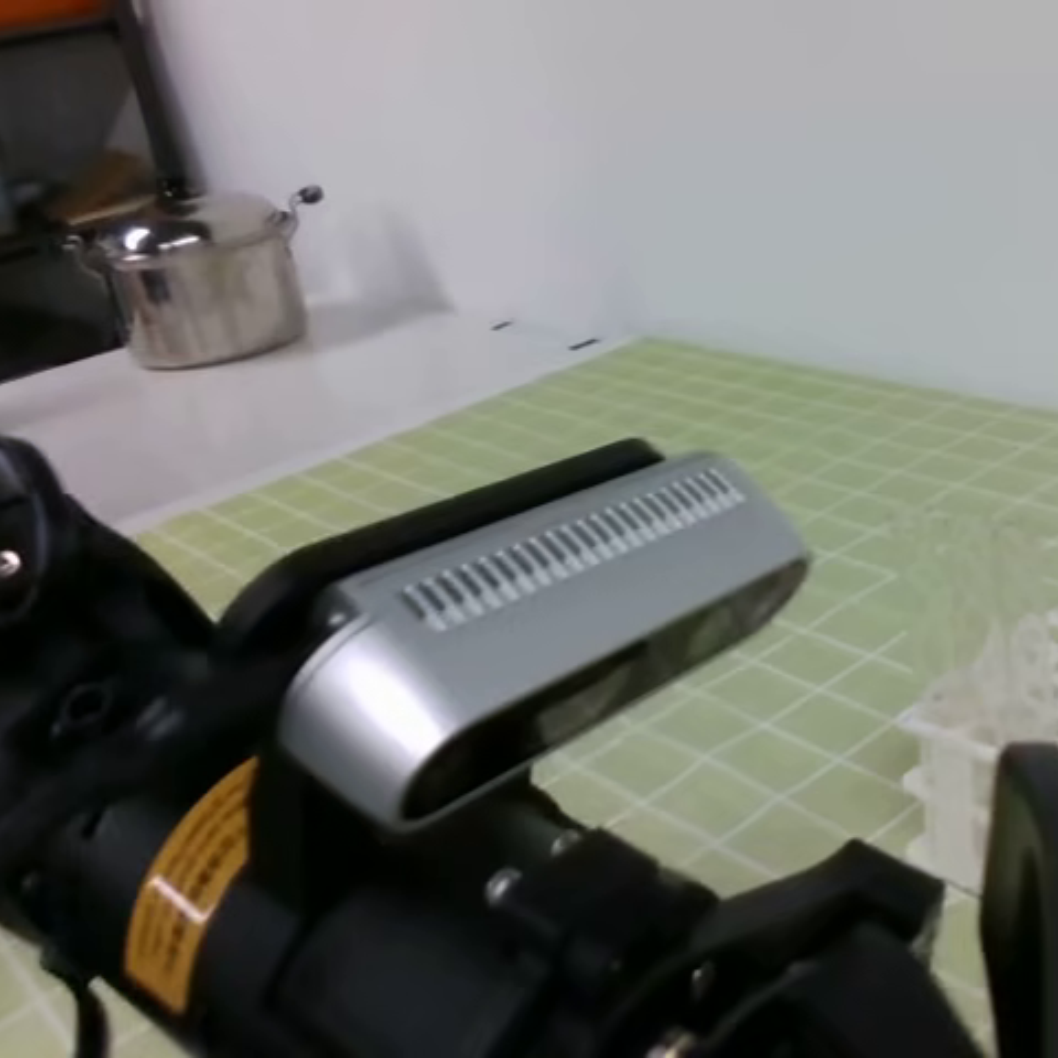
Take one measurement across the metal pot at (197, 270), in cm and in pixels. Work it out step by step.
Physical size ≈ 19.1 cm
Edge pixels: (194, 196), (208, 363)
Size in the image = sqrt((208 - 194)^2 + (363 - 196)^2) = 168 px
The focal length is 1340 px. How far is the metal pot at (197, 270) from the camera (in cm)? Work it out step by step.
Distance = focal length * physical size / size in the image = 1340 * 19.1 / 168 = 152.3 cm
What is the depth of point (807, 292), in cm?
109.6
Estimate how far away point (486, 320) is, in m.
1.456
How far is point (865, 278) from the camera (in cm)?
104.4
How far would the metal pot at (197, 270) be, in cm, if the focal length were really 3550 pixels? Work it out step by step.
Distance = focal length * physical size / size in the image = 3550 * 19.1 / 168 = 403.6 cm
